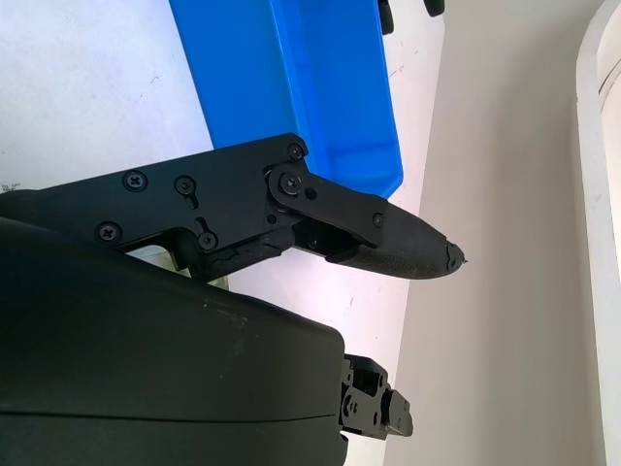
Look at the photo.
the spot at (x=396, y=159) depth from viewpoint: 35.7 centimetres.
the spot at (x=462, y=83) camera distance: 90.8 centimetres.
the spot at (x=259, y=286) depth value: 29.9 centimetres.
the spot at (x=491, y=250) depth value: 79.1 centimetres.
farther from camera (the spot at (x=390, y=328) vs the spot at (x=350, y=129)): The spot at (x=390, y=328).
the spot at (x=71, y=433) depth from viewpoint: 4.9 centimetres.
